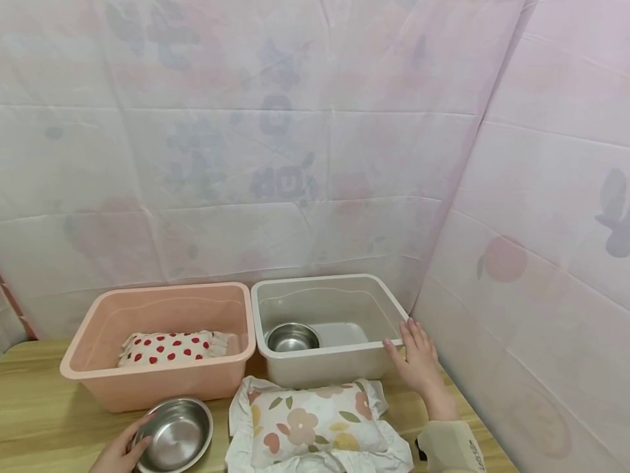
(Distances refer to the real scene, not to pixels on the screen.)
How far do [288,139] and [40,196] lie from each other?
0.45 meters

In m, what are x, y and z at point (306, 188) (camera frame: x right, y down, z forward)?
(-0.018, -0.111, 0.639)

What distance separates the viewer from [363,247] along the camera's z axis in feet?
2.53

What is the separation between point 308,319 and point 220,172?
59.3 centimetres

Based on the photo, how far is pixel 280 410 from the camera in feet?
1.79

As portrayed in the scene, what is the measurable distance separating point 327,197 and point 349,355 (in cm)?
37.5

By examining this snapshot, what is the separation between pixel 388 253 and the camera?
79.4 centimetres

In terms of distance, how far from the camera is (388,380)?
0.69m

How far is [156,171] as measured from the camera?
52.5 centimetres

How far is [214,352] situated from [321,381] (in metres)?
0.24

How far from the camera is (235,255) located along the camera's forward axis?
68.1cm

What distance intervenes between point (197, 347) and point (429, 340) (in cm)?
48.2

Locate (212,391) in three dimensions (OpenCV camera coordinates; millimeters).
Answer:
(-205, 344, 594)

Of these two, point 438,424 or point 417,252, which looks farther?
point 417,252

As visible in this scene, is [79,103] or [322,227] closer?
[79,103]

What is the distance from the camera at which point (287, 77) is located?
502mm

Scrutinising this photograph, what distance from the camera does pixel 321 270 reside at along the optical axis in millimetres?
774

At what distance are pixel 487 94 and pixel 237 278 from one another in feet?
2.17

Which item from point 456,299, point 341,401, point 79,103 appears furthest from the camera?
point 456,299

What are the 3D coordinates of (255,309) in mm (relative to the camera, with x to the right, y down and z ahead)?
(-126, 169, 628)

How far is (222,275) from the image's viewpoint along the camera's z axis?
70.1 centimetres

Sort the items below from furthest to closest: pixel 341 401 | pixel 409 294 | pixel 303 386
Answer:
pixel 409 294
pixel 303 386
pixel 341 401

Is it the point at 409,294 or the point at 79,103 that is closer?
the point at 79,103
